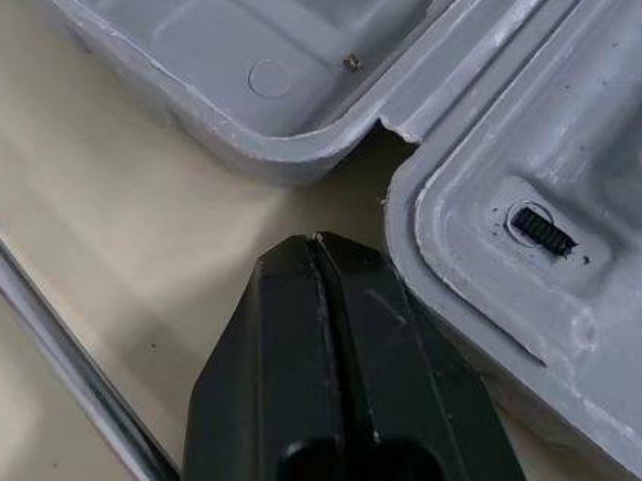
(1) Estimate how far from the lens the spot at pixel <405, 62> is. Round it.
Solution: About 9 cm from the camera.
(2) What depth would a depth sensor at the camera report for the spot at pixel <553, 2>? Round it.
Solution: 10 cm from the camera.
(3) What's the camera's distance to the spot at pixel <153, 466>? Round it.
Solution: The depth is 9 cm.
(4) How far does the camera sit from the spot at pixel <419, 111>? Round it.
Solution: 9 cm from the camera.
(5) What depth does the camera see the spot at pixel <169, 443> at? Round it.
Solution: The depth is 9 cm.
